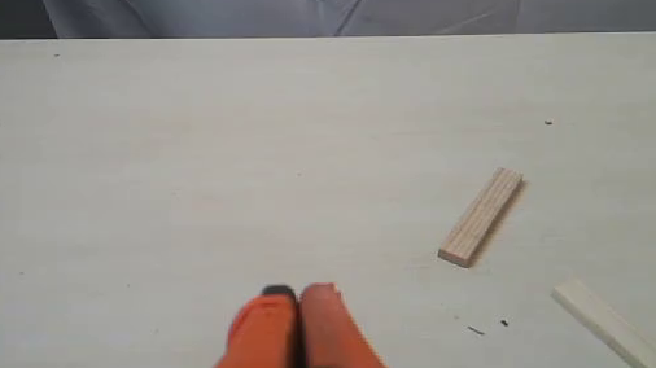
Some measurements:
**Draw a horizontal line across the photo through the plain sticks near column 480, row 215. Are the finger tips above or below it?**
Below.

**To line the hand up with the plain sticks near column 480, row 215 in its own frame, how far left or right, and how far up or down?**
Right 0.121 m, down 0.109 m.

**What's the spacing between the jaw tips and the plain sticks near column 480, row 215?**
0.324 m.

